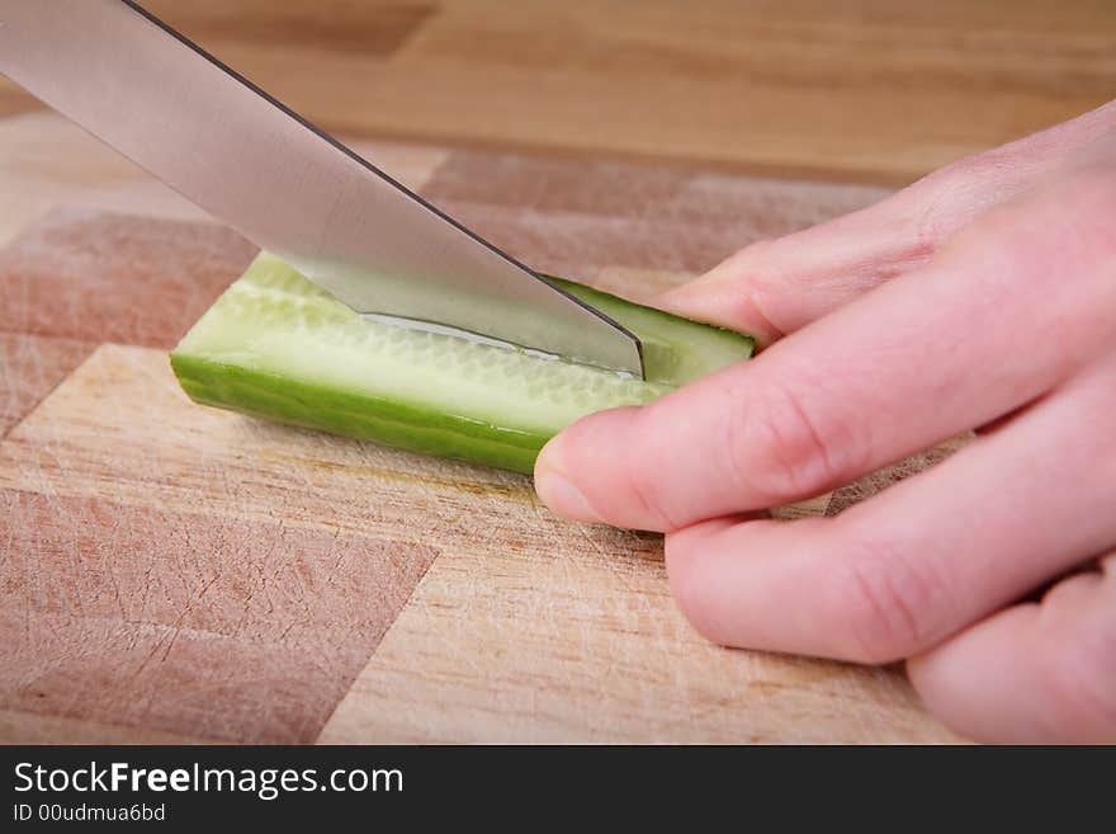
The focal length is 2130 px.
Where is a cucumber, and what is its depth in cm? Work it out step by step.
Pixel: (419, 370)
Edge pixels: (170, 354), (748, 354)
Size in the image = 748 - 170 = 578 px
Physical size ≈ 8.5 cm
Distance = focal length * physical size / size in the image = 2130 * 8.5 / 578 = 31.3 cm
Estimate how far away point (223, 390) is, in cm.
31.9
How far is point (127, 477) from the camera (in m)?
0.318
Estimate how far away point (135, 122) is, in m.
0.309
